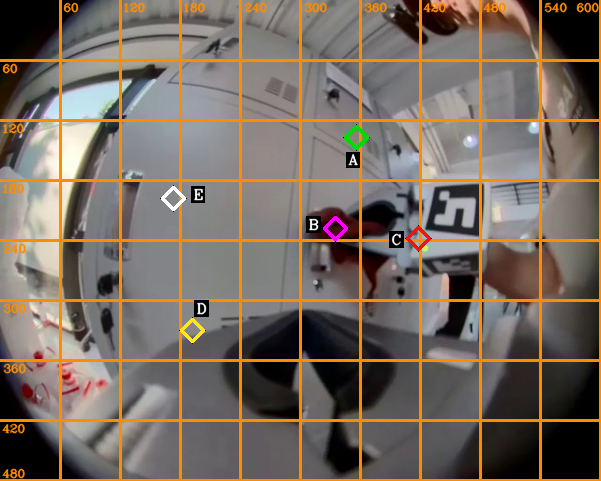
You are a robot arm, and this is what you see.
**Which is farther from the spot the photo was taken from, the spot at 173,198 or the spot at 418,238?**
spot at 173,198

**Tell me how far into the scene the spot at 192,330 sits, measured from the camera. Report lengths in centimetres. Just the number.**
13.7

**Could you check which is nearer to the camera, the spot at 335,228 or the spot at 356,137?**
spot at 335,228

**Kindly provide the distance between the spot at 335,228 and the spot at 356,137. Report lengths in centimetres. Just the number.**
31.2

